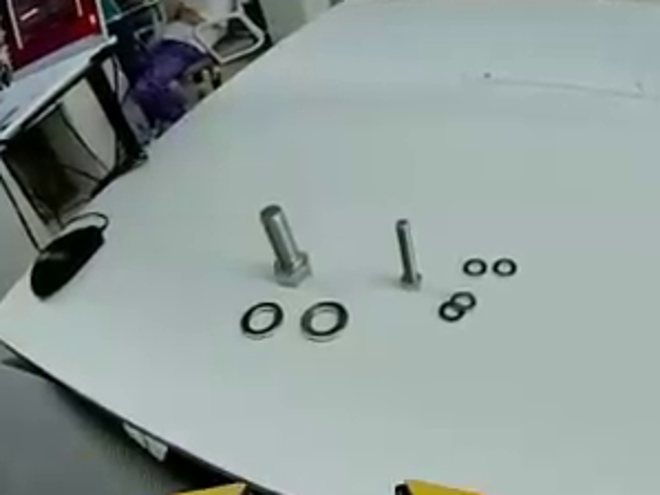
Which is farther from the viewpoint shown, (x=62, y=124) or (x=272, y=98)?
(x=62, y=124)

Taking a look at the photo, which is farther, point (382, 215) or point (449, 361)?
point (382, 215)

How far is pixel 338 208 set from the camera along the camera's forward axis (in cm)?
45.4

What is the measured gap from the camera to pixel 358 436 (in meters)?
0.273

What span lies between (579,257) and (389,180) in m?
0.206

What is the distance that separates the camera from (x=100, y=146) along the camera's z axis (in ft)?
7.347

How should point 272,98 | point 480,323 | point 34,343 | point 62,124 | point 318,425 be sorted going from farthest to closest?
point 62,124, point 272,98, point 34,343, point 480,323, point 318,425

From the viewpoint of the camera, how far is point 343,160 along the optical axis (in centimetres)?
51.9

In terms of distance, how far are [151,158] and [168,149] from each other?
0.031 metres

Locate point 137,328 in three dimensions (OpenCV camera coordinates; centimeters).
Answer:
(-17.4, 7.2, 39.5)

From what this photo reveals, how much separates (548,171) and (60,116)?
2427mm

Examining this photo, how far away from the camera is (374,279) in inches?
14.66

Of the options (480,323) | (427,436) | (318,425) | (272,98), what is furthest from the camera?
(272,98)

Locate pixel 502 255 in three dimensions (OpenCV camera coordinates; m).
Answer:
(0.139, 0.005, 0.359)

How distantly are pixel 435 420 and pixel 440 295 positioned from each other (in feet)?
0.343

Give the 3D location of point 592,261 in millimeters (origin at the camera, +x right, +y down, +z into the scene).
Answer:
(209, 8, 330)

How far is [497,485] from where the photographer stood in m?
0.228

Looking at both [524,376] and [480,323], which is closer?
[524,376]

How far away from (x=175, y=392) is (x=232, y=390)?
0.160 ft

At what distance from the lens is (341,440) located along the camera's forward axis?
0.274 m

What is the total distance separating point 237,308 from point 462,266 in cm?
18.8

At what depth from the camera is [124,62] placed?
7.051 feet

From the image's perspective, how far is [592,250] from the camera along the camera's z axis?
33.8cm
